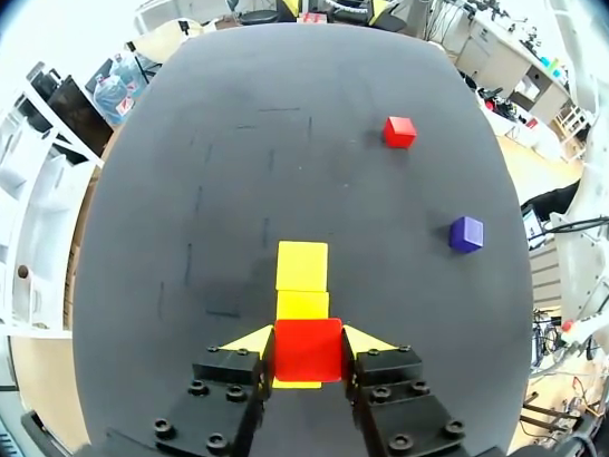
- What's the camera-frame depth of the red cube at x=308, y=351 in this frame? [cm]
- Around 9.8 cm.
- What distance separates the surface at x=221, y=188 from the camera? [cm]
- Roughly 25.9 cm.
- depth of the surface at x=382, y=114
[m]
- Roughly 0.302 m.
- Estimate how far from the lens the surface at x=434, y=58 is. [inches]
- It's 15.2 in away.
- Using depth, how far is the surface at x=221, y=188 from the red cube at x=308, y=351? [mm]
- roughly 215 mm
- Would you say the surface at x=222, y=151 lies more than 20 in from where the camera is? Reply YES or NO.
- NO
